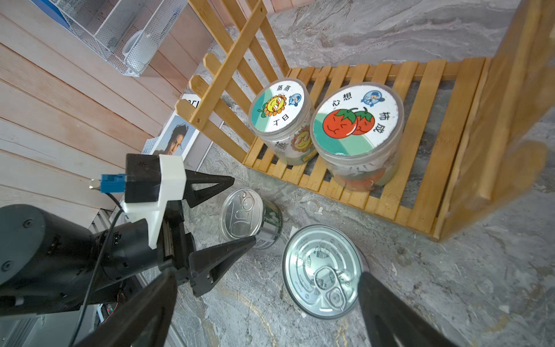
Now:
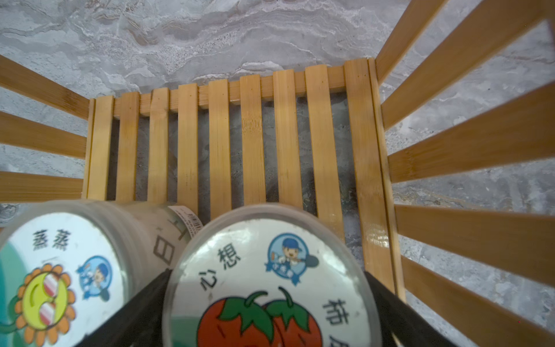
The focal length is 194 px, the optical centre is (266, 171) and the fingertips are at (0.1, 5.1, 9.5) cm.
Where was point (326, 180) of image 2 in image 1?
[414, 126]
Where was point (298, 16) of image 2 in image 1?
[440, 33]
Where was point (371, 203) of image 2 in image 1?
[445, 145]
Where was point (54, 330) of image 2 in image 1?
[275, 112]
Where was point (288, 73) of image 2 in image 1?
[414, 62]
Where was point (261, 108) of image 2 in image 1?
[385, 81]
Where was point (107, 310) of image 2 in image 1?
[295, 108]
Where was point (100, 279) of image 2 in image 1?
[296, 100]
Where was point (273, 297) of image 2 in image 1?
[360, 110]
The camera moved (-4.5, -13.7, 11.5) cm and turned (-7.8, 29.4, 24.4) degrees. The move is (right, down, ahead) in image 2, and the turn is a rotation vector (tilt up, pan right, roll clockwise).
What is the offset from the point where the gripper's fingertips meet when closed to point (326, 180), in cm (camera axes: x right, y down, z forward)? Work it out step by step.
Match in image 1: (414, 126)
Lens distortion: small
With the camera's turn undone = (414, 126) rotated by (7.8, -29.4, -24.4) degrees = (268, 77)
Disparity in y = 77 - 180 = -103 px
Pixels from centre = 77 - 171 = -94 px
Depth = (focal length × move down - pixels from centre × move ahead) / disparity = (194 × (-13.7) - (-94) × 11.5) / (-103) = (-2657.8 - (-1081)) / (-103) = -1576.8 / (-103) = 15.3 cm
Right of the camera = (x - centre x) × depth / focal length = (326 - 266) × 15.3 / 194 = 4.7 cm
Down from the camera = (y - centre y) × depth / focal length = (180 - 171) × 15.3 / 194 = 0.7 cm
From the fingertips = (right, down, depth) - fingertips = (4.7, 0.7, 15.3) - (0.1, 5.1, 9.5) = (4.6, -4.4, 5.8) cm
If I closed now, would that point be between the fingertips? no
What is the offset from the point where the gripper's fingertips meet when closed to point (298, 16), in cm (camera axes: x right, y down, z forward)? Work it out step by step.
Match in image 1: (440, 33)
Lens distortion: small, but non-square pixels can throw off triangulation
Depth by eye ≈ 21.0 cm
Right of the camera ≈ 3.5 cm
Down from the camera ≈ -15.6 cm
From the fingertips = (right, down, depth) - fingertips = (3.5, -15.6, 21.0) - (0.1, 5.1, 9.5) = (3.4, -20.7, 11.5) cm
If I closed now, would that point be between the fingertips? no
